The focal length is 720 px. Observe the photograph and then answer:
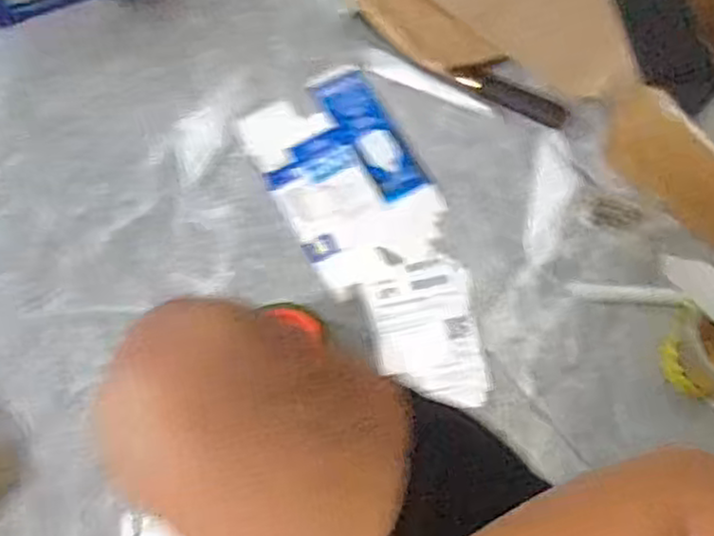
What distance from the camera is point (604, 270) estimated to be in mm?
762

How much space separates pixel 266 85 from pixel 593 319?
469 millimetres

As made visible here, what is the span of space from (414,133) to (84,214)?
1.229ft

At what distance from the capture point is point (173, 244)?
0.84 metres

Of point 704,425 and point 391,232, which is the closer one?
point 704,425

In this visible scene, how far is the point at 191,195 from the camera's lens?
33.88 inches

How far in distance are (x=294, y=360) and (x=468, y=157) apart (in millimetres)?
533

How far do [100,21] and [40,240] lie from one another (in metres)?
0.28

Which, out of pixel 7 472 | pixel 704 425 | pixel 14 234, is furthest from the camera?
pixel 14 234

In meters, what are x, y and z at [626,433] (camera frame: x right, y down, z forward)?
(0.283, 0.174, 0.706)

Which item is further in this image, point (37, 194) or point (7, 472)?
point (37, 194)

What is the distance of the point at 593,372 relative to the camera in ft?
2.39

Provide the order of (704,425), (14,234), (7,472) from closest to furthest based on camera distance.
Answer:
1. (704,425)
2. (7,472)
3. (14,234)

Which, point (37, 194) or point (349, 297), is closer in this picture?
point (349, 297)

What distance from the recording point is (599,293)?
746 millimetres

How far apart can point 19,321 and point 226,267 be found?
0.21 metres

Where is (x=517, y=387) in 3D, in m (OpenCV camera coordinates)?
(0.171, 0.127, 0.733)

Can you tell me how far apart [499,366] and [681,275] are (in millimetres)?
217

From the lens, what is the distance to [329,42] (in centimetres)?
89.4

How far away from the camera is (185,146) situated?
34.78 inches

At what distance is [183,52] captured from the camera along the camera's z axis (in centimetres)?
92.3

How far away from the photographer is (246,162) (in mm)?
866

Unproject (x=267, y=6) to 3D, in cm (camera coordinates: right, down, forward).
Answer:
(-9.7, -31.3, 92.4)
